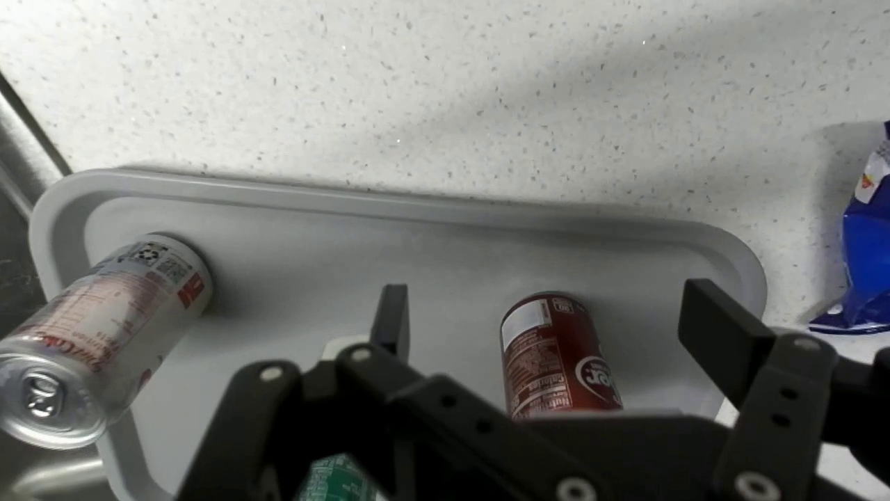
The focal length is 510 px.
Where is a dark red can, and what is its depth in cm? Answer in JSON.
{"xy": [556, 361], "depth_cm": 25.0}
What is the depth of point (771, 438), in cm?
7.8
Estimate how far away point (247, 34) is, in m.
0.246
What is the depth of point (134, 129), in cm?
27.0
